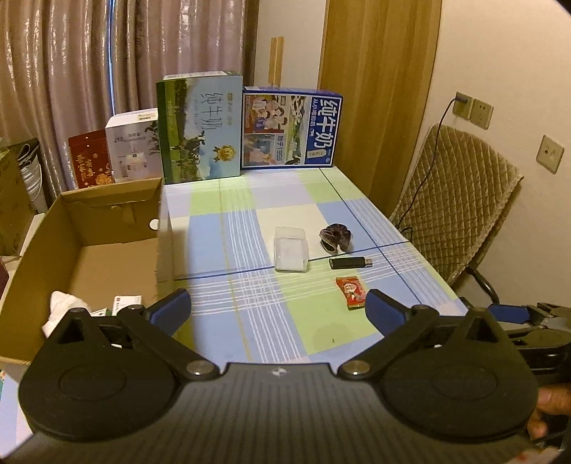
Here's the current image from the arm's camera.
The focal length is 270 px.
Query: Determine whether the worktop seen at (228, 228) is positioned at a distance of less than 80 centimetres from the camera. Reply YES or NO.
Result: YES
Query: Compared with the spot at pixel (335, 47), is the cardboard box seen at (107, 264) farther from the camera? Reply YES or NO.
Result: NO
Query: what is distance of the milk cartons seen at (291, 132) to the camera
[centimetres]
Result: 70.6
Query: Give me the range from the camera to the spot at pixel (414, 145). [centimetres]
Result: 100.3
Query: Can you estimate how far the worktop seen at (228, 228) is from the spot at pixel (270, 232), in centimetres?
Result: 8.5
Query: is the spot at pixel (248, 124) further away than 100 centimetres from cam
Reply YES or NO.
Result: NO
